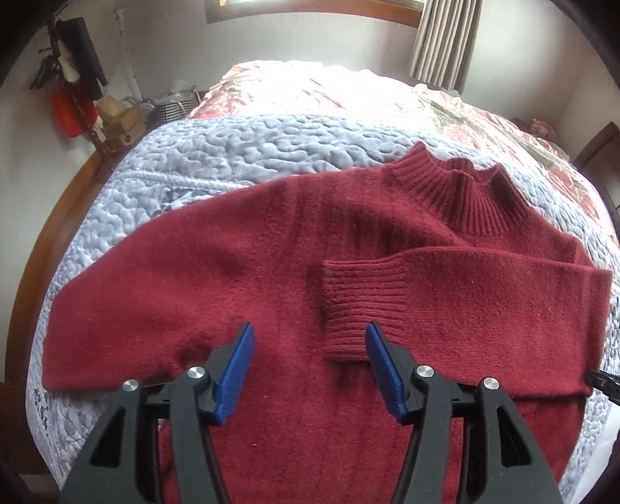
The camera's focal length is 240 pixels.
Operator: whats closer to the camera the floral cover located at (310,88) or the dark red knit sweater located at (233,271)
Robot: the dark red knit sweater
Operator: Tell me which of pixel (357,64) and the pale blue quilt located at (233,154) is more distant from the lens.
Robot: pixel (357,64)
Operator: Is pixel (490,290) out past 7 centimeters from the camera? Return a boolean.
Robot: true
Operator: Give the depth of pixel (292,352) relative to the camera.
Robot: 15.8 centimeters
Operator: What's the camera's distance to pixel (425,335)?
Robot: 16.1 centimeters
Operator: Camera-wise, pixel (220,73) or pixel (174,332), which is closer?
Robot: pixel (174,332)
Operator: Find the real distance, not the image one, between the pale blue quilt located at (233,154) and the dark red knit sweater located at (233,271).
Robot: 15.0 centimeters
